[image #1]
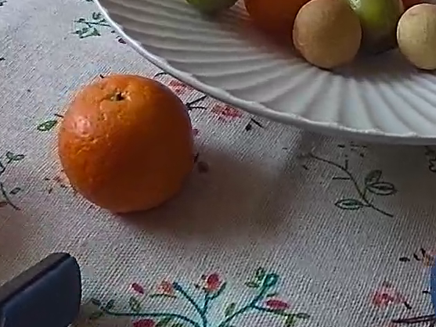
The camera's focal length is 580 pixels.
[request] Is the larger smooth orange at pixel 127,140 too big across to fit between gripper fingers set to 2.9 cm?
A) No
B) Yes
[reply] B) Yes
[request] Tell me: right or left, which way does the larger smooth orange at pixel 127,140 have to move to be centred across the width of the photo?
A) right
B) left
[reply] A) right
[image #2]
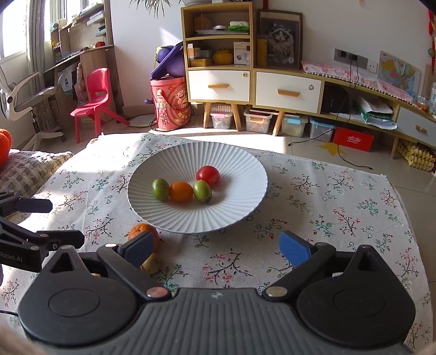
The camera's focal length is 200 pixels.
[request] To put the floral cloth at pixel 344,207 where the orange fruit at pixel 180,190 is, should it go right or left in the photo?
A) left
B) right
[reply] A) left
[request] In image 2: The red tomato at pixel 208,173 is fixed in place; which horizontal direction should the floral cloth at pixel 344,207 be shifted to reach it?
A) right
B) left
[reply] B) left
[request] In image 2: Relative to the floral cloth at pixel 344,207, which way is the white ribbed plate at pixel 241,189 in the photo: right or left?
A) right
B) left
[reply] B) left
